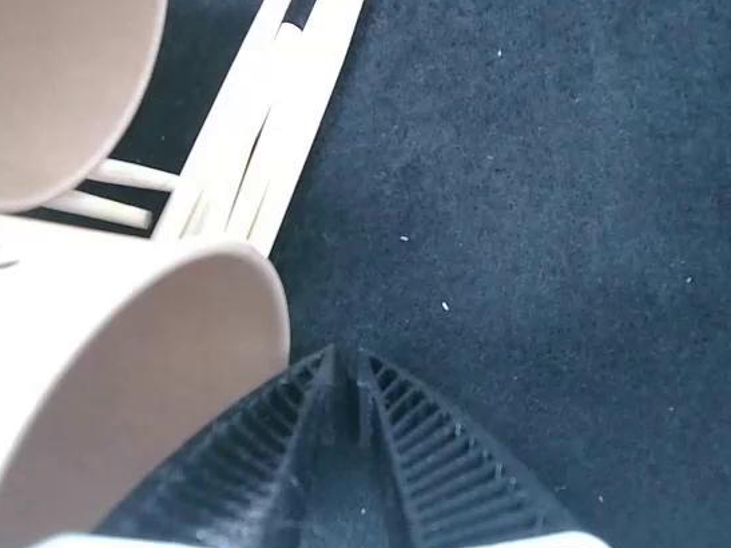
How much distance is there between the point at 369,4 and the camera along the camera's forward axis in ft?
0.468

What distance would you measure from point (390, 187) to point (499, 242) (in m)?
0.028

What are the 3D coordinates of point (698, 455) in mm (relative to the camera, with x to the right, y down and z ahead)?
(73, 40, 131)

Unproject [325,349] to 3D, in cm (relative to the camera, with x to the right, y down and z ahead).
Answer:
(-0.9, 1.7, 13.3)

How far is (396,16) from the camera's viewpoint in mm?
142

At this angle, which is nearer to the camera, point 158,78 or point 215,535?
point 215,535

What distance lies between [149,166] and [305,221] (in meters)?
0.038

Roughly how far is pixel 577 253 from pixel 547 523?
0.226 feet

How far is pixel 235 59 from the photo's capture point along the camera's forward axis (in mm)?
140

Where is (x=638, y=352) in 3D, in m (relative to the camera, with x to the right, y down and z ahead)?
(0.061, 0.017, 0.134)

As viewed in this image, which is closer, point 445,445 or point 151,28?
point 445,445

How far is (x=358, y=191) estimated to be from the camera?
140 mm

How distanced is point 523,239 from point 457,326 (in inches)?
0.97

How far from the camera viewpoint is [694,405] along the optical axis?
5.20 inches

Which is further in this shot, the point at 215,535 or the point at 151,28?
the point at 151,28

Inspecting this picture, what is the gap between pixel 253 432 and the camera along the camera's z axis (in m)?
0.106

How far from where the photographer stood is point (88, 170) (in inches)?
5.38

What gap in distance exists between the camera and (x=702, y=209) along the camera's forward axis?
0.442ft

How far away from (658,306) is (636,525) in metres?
0.048

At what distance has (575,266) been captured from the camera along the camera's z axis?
5.34 inches
